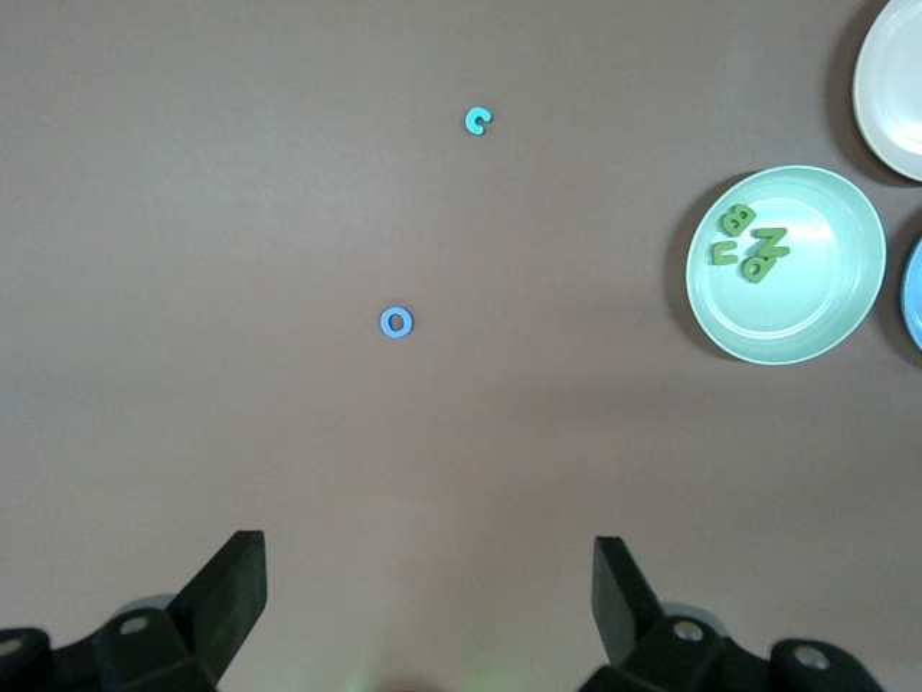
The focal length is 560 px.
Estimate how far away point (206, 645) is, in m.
0.118
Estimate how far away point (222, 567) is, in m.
0.128
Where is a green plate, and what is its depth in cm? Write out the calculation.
Location: (788, 248)
Edge pixels: (712, 339), (860, 190)
Size in the image = √((860 − 712)² + (339 − 190)²) = 210 px
True size ≈ 19.7 cm
Distance = focal length × true size / size in the image = 560 × 19.7 / 210 = 52.5 cm
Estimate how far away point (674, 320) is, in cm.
59.1
